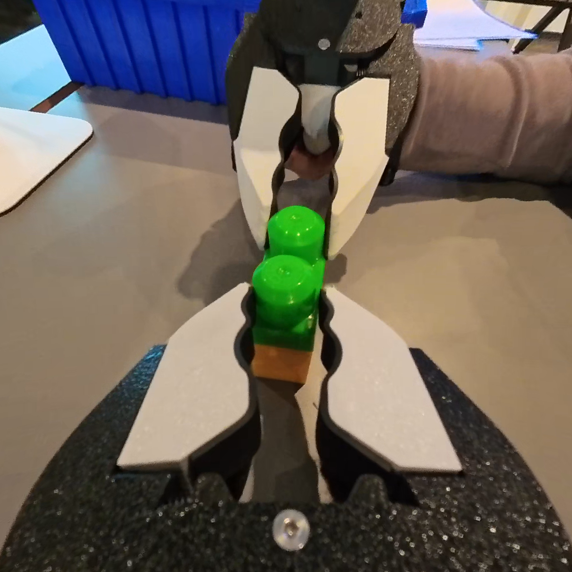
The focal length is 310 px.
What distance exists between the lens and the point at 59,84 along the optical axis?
411mm

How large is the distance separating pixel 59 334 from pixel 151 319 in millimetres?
55

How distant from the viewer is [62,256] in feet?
0.766

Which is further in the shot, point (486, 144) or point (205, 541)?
point (486, 144)

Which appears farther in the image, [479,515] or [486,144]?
[486,144]

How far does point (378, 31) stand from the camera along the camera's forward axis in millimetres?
167

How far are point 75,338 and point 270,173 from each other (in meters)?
0.155

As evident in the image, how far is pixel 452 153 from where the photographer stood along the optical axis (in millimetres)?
273

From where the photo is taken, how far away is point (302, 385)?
6.97 inches

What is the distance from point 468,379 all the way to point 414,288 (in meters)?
0.072

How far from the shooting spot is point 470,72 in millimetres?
250

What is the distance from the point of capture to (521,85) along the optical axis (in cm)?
25.2

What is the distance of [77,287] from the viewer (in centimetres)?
21.6

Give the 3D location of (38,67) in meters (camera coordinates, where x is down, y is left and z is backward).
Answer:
(-0.286, 0.328, -0.442)

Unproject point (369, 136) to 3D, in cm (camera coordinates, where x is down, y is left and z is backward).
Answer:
(-7.2, -4.1, -16.0)

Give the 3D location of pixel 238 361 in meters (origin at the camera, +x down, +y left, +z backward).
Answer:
(0.022, 0.013, -0.086)

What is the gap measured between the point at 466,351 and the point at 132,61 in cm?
45.3

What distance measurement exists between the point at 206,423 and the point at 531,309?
24.5cm

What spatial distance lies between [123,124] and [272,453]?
375 mm

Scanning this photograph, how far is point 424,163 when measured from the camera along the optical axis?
0.281m
